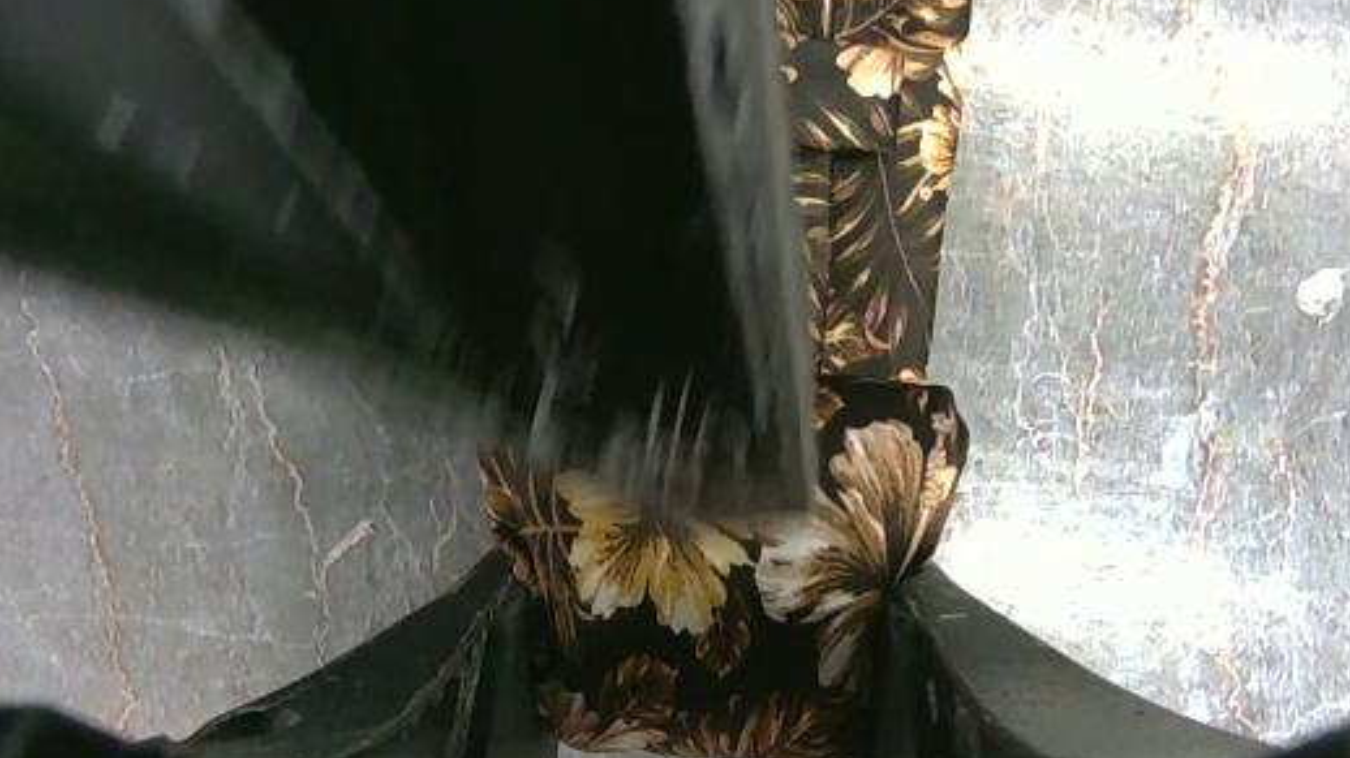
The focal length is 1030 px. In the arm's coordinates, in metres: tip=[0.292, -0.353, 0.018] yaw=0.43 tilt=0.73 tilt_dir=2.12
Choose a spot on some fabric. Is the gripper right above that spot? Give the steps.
Fabric: pixel (691, 636)
Where the gripper would land: (709, 527)
Gap right in the picture ≈ 0.003 m
Gap up in the picture ≈ 0.000 m
Picture right, in the arm's axes = (cos(yaw), sin(yaw)) = (cos(0.43), sin(0.43)) = (0.909, 0.417)
Picture up, in the arm's axes = (-sin(yaw), cos(yaw)) = (-0.417, 0.909)
Move = gap right × picture right + gap up × picture up = 0.003 × (0.909, 0.417) + 0.000 × (-0.417, 0.909) = (0.003, 0.001) m
Target = tip + move = (0.292, -0.353) + (0.003, 0.001) = (0.295, -0.352) m
Distance to move = √(0.003² + 0.001²) = 0.003 m
Lined up (within 0.02 m)? 0.003 < 0.02, so yes
